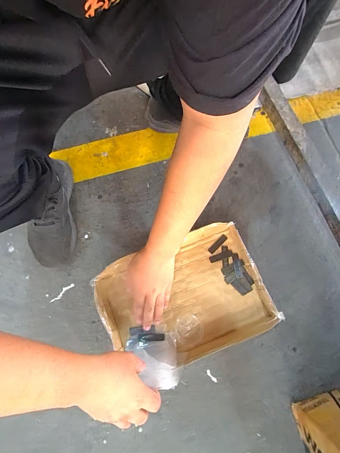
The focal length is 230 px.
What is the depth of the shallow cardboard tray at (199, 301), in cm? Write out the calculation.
Edges: (105, 329), (257, 268)
Actual span: about 36.9 cm
Span in pixels = sqrt((257 - 105)^2 + (329 - 268)^2) = 164 px
Distance from the camera = focal length * actual span / span in pixels = 230 * 36.9 / 164 = 51.8 cm
